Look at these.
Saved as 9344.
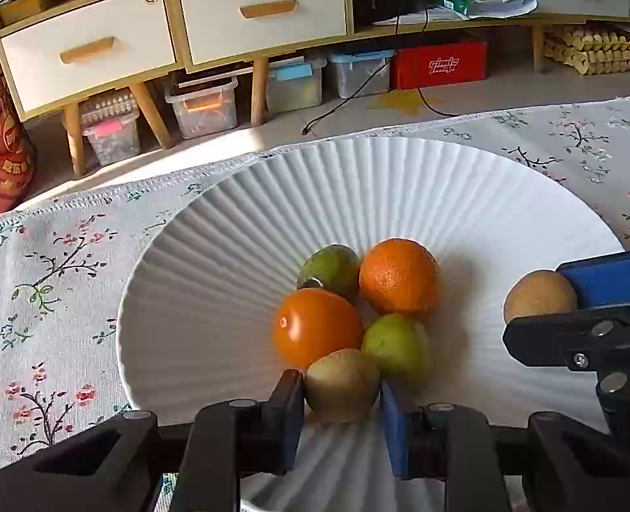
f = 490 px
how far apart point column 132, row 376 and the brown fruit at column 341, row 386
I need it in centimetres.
7.3 centimeters
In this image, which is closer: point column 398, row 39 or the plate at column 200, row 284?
the plate at column 200, row 284
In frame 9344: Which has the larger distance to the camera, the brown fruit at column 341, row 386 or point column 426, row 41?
point column 426, row 41
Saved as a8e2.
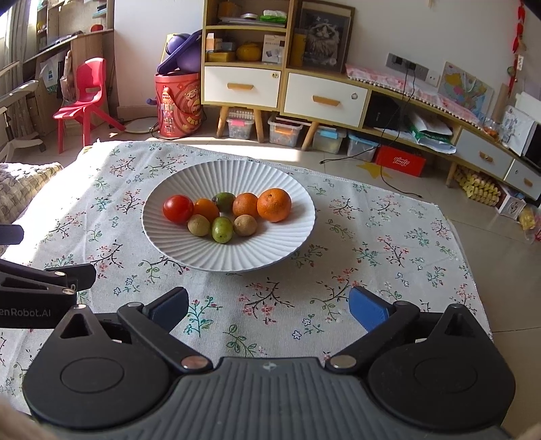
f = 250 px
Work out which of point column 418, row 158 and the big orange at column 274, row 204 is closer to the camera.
the big orange at column 274, row 204
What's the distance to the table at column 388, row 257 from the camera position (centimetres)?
32.2 centimeters
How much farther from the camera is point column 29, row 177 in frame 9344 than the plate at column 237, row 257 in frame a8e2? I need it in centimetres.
77.4 centimeters
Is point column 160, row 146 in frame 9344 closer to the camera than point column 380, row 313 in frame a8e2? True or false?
false
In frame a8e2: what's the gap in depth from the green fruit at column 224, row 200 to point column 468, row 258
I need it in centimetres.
52.5 centimeters
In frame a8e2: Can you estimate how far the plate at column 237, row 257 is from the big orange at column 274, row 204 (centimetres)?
7.6 centimeters
